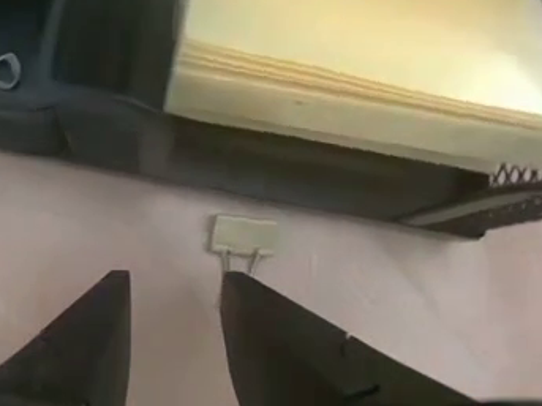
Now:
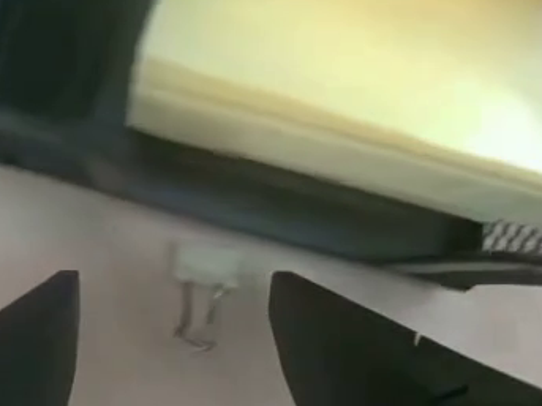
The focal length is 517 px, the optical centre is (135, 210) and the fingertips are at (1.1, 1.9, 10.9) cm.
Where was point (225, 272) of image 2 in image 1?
[259, 242]
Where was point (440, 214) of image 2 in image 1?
[448, 168]
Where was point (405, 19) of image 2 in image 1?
out of view
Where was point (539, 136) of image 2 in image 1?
[530, 85]
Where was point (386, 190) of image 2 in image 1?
[399, 149]
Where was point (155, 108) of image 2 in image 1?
[191, 89]
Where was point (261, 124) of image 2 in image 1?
[286, 94]
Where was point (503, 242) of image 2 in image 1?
[508, 183]
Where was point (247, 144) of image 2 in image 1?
[275, 116]
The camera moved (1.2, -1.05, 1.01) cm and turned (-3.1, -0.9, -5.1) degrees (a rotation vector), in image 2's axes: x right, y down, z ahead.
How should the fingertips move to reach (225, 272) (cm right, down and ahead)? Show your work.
In image 1: (259, 242)
Lens distortion: small
With the camera's turn undone = (259, 242) rotated by (3.1, 0.9, 5.1) degrees = (265, 225)
Parallax in y = 225 - 272 = -47 px
Pixels from centre = 225 - 210 = 15 px
Depth = (focal length * move down - pixels from centre * move ahead) / parallax = (517 * (-1.05) - 15 * 1.01) / (-47) = (-542.85 - 15.15) / (-47) = -558 / (-47) = 11.9 cm
Right of the camera = (x - centre x) * depth / focal length = (225 - 135) * 11.9 / 517 = 2.1 cm
Down from the camera = (y - centre y) * depth / focal length = (272 - 210) * 11.9 / 517 = 1.4 cm
Offset = (right, down, depth) - fingertips = (2.1, 1.4, 11.9) - (1.1, 1.9, 10.9) = (1.0, -0.5, 1.0) cm
Would closing now pinch that exact spot? maybe
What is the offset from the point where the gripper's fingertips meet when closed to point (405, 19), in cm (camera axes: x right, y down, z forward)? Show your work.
In image 1: out of view, so can't triangulate
Depth ≈ 9.4 cm
Right of the camera = (x - centre x) * depth / focal length = (405 - 135) * 9.4 / 517 = 4.9 cm
Down from the camera = (y - centre y) * depth / focal length = (19 - 210) * 9.4 / 517 = -3.5 cm
Offset = (right, down, depth) - fingertips = (4.9, -3.5, 9.4) - (1.1, 1.9, 10.9) = (3.8, -5.4, -1.5) cm
Would closing now pinch that exact spot? no
